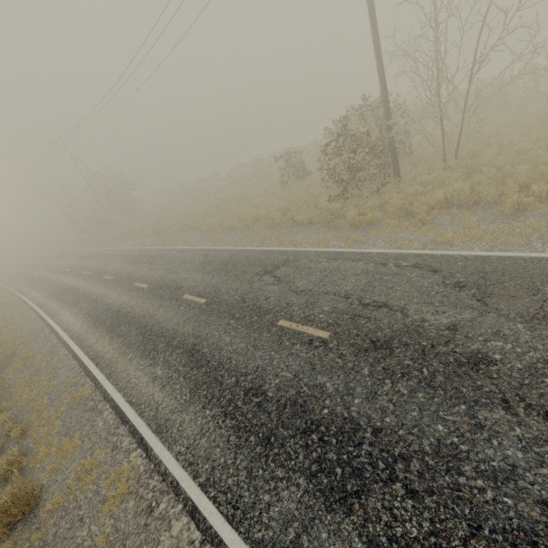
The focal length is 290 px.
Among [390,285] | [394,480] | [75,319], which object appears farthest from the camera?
[75,319]

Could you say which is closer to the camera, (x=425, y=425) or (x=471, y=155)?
(x=425, y=425)

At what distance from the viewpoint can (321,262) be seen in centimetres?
917

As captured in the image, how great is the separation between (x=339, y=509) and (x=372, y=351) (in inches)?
101

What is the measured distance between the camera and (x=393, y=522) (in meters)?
3.36

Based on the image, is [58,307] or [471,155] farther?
[58,307]

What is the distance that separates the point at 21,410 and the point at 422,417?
11.3m

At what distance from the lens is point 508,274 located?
5.88 m

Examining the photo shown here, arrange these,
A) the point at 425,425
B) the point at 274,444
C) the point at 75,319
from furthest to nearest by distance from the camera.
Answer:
the point at 75,319, the point at 274,444, the point at 425,425

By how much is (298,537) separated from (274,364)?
9.41ft

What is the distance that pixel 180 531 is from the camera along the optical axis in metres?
4.30

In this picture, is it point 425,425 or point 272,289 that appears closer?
point 425,425

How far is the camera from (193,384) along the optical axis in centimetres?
658

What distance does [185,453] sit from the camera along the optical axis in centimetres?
522

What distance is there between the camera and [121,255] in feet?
70.2

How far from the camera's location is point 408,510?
11.1ft

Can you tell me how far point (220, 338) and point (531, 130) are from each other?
557 inches

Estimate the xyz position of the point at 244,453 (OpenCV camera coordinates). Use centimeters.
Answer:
(-49, 298, 475)

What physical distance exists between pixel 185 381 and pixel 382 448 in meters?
4.53

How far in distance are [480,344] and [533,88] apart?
714 inches

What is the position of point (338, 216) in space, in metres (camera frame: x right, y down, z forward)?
(2.79, -2.49, 12.47)
